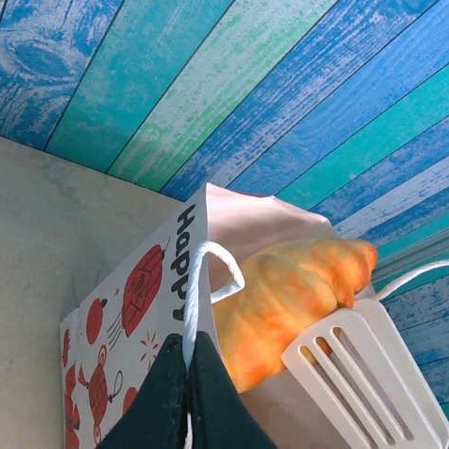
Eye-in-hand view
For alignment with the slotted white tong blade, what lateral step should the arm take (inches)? 3.8 right
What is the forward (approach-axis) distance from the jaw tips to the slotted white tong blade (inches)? 2.8
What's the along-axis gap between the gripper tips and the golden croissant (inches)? 3.5
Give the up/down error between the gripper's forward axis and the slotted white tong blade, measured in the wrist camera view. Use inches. 3.6 down
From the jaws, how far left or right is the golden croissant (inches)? 2.1 right
